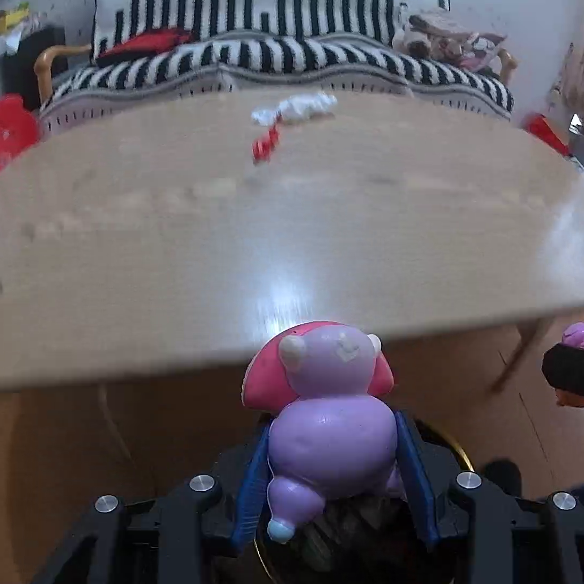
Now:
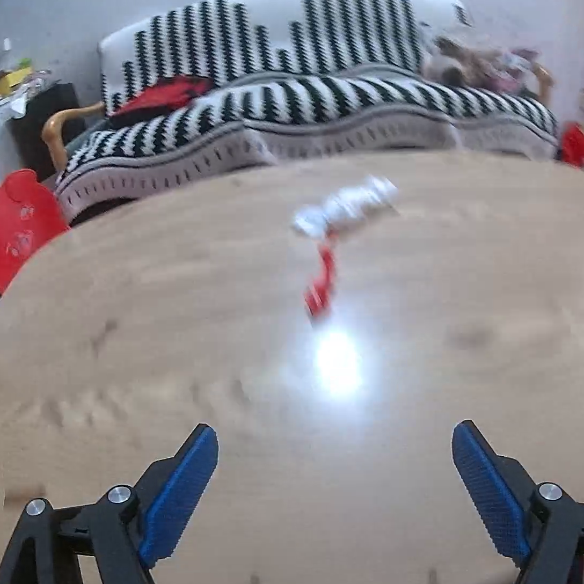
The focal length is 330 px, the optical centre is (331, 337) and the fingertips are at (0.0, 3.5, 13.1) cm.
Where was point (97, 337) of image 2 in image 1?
[77, 181]
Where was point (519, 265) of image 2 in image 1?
[431, 156]
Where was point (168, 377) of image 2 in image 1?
[134, 193]
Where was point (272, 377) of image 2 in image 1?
[217, 185]
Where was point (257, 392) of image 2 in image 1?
[204, 193]
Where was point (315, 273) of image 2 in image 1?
[262, 141]
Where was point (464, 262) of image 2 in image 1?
[383, 147]
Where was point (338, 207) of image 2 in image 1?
[288, 104]
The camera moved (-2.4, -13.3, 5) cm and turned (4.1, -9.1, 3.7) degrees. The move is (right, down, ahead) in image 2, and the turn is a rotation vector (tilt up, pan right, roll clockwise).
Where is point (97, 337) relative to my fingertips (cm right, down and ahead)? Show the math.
In image 1: (77, 181)
Lens distortion: too large to triangulate
Estimated depth ≈ 25.4 cm
Right of the camera ≈ -22.0 cm
Down from the camera ≈ 0.0 cm
From the fingertips = (right, down, depth) - fingertips = (-22.0, 0.0, 25.4) - (0.0, 3.5, 13.1) = (-22.0, -3.5, 12.3) cm
Would closing now pinch that exact spot? no
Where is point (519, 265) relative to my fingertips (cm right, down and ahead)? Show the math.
In image 1: (431, 156)
Lens distortion: too large to triangulate
Estimated depth ≈ 28.8 cm
Right of the camera ≈ 19.0 cm
Down from the camera ≈ -7.3 cm
From the fingertips = (right, down, depth) - fingertips = (19.0, -7.3, 28.8) - (0.0, 3.5, 13.1) = (19.0, -10.8, 15.7) cm
Would closing now pinch that exact spot? no
